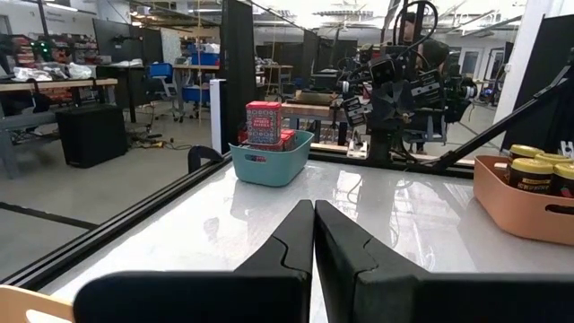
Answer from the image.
How much more depth does the spot at (x=43, y=159) have than the spot at (x=386, y=186)? Give it in metres.
~2.49 meters
How much more depth does the spot at (x=168, y=143) have than the spot at (x=185, y=230)? Give it in metres.
~3.43 meters
Give me the depth of the spot at (x=319, y=66). Give it in metres.
~3.40 meters
